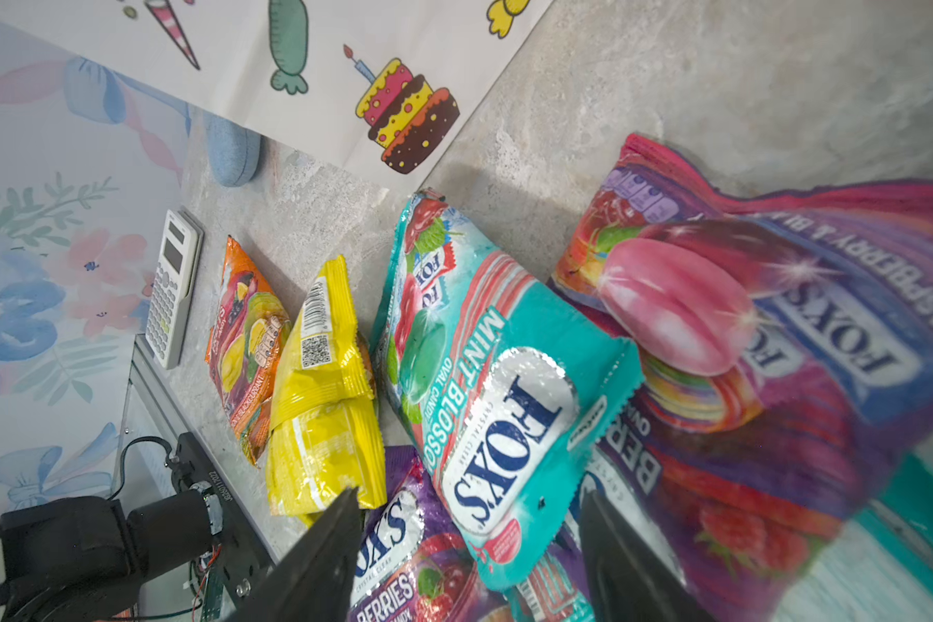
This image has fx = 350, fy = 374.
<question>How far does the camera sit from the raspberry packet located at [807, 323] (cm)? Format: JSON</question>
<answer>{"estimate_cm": 8.3}</answer>
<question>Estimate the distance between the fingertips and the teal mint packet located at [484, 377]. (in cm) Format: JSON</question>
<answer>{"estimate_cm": 5.1}</answer>
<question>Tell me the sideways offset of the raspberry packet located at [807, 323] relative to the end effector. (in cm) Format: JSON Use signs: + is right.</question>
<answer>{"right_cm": 7.9}</answer>
